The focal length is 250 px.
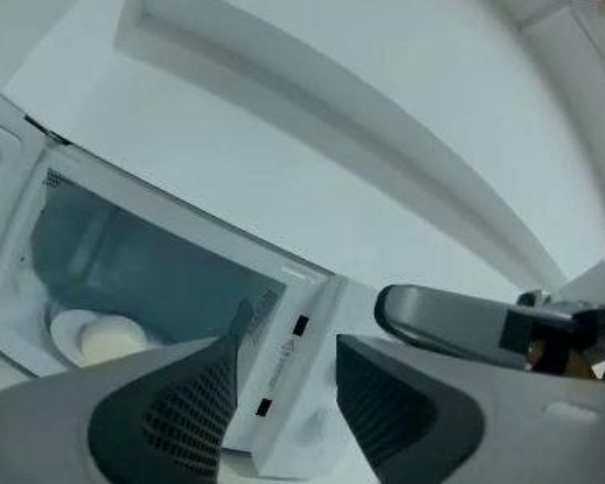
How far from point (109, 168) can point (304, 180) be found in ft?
1.605

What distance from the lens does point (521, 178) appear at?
2.667 ft

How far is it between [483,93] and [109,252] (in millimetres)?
1276

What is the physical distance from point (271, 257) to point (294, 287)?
1.63 inches

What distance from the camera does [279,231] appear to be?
61.1 cm

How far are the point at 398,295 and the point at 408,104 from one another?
2.084 feet

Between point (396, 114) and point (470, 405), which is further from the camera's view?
point (396, 114)

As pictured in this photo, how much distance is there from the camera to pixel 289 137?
2.048 feet

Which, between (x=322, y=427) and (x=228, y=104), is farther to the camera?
(x=228, y=104)

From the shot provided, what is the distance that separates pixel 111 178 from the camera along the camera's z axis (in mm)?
199

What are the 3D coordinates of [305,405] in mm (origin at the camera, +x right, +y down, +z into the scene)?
(4, 171, 238)

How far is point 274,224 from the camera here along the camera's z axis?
1.993 feet

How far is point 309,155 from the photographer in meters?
0.644

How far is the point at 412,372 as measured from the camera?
0.075 metres

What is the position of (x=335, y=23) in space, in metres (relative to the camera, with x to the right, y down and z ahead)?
(0.090, -0.561, 0.500)

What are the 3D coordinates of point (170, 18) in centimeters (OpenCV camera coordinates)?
(-36.7, -61.2, 47.7)

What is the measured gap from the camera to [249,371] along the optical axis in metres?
0.256

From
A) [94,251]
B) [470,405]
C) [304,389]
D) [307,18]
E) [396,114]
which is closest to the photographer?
[470,405]

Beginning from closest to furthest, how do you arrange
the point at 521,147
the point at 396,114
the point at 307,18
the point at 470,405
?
the point at 470,405 < the point at 307,18 < the point at 396,114 < the point at 521,147

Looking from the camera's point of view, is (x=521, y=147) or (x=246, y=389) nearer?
(x=246, y=389)

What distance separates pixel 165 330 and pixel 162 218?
295mm

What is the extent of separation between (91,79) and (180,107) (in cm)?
26.0

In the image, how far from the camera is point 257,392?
0.252 metres
